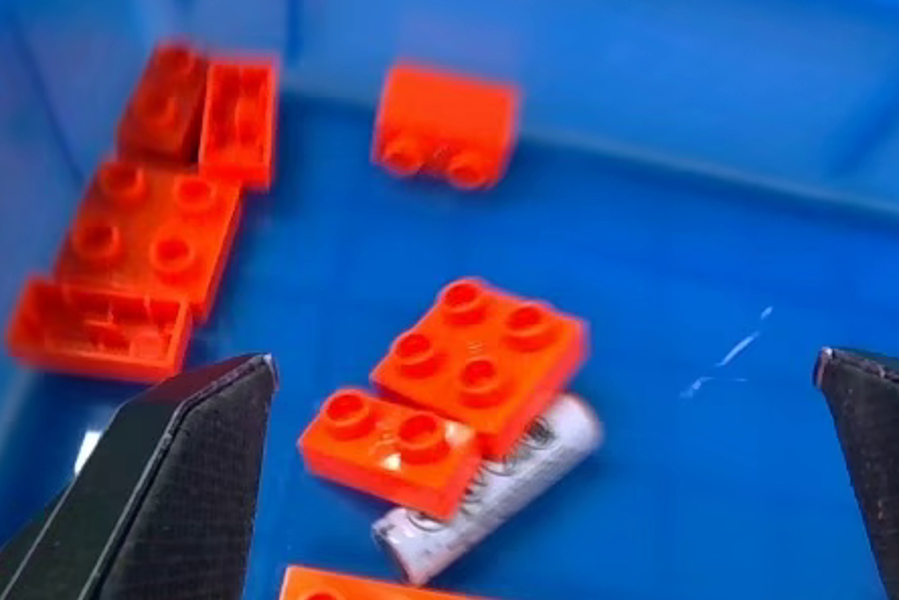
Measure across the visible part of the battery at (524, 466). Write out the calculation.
True size ≈ 5.0 cm
Edges: (394, 556), (596, 418)
Apparent size = √((596 − 394)² + (556 − 418)²) = 245 px
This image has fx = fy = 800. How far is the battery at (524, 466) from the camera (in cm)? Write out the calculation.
Distance from the camera = focal length × true size / apparent size = 800 × 5.0 / 245 = 16.3 cm
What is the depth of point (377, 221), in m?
0.191
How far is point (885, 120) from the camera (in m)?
0.194
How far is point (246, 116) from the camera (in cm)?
18.5
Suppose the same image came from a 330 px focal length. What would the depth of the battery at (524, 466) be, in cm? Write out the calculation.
Distance from the camera = focal length × true size / apparent size = 330 × 5.0 / 245 = 6.7 cm
